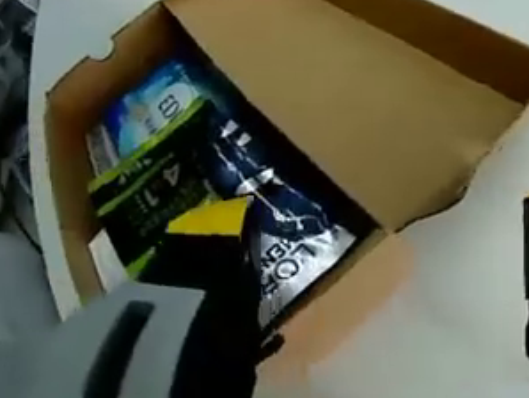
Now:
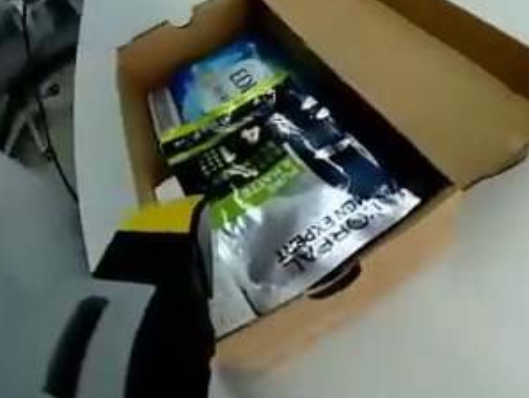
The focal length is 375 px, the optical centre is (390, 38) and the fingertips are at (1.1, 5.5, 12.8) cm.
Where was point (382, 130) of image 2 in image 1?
[300, 161]
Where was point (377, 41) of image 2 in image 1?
[301, 44]
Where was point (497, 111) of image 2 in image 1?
[449, 108]
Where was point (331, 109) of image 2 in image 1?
[251, 134]
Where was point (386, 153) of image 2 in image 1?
[311, 185]
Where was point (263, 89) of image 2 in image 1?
[185, 118]
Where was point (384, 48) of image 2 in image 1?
[308, 52]
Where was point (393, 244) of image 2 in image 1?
[327, 295]
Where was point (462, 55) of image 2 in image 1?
[408, 44]
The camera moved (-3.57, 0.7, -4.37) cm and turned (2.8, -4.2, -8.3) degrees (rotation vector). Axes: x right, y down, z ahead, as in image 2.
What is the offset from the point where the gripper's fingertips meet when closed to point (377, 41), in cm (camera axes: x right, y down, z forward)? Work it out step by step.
Match in image 1: (301, 44)
Lens distortion: small
Corrected for the turn = (301, 44) rotated by (-2.8, 4.2, 8.3) degrees = (328, 51)
Shift in x = 328 − 377 = -49 px
Pixels from centre = 328 − 390 = -62 px
Depth = (focal length × move right − pixels from centre × move ahead) / shift = (375 × (-3.57) − (-62) × (-4.37)) / (-49) = (-1338.75 − 270.94) / (-49) = -1609.69 / (-49) = 32.9 cm
Right of the camera = (x − centre x) × depth / focal length = (377 − 390) × 32.9 / 375 = -1.1 cm
Down from the camera = (y − centre y) × depth / focal length = (41 − 38) × 32.9 / 375 = 0.3 cm
Offset = (right, down, depth) − fingertips = (-1.1, 0.3, 32.9) − (1.1, 5.5, 12.8) = (-2.2, -5.2, 20.1) cm
If I closed now, would that point be between the fingertips? no
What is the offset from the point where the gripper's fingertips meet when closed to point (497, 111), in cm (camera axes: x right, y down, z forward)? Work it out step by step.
Match in image 1: (449, 108)
Lens distortion: too large to triangulate
Depth ≈ 26.6 cm
Right of the camera ≈ 8.0 cm
Down from the camera ≈ 5.4 cm
Offset = (right, down, depth) − fingertips = (8.0, 5.4, 26.6) − (1.1, 5.5, 12.8) = (6.9, -0.1, 13.8) cm
If I closed now, would that point be between the fingertips? no
